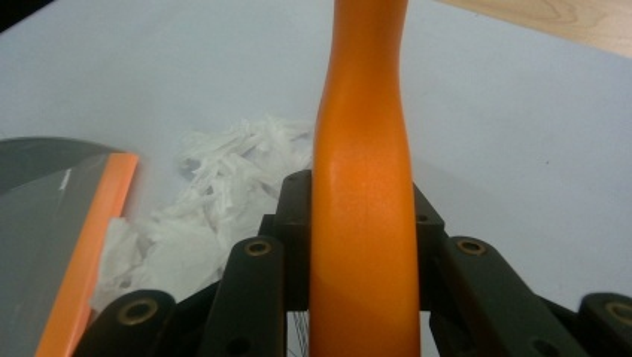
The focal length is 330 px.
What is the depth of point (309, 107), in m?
0.222
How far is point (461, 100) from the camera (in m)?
0.206
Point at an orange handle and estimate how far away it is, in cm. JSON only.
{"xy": [362, 275], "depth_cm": 6.8}
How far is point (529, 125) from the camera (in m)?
0.190
